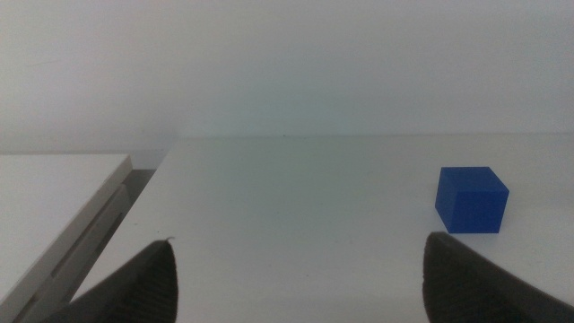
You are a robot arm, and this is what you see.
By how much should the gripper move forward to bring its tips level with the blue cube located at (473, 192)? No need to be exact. 10 inches
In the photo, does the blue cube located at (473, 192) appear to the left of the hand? No
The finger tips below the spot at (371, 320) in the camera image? No
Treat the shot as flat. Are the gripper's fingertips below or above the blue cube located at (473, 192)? Below
